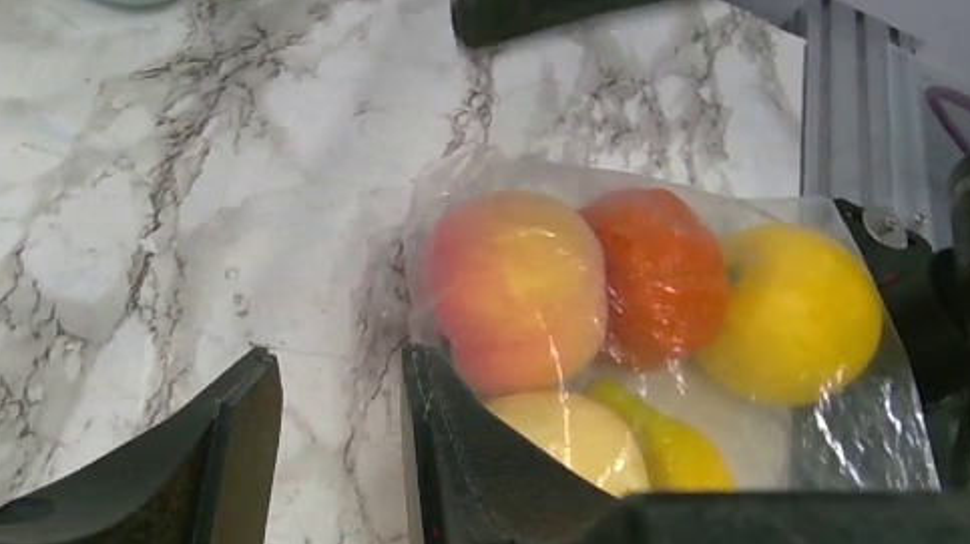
the yellow lemon located at (800,336) distance along gripper axis (millimeters) = 105
the red-orange tomato located at (665,265) approach depth from the jaw tips (millimeters) = 124
the yellow lemon located at (800,336) lateral displacement from the gripper axis (millimeters; use signs: + is right) = 186
the red-orange tomato located at (665,265) lateral offset from jaws (millimeters; count right as positive) = 127
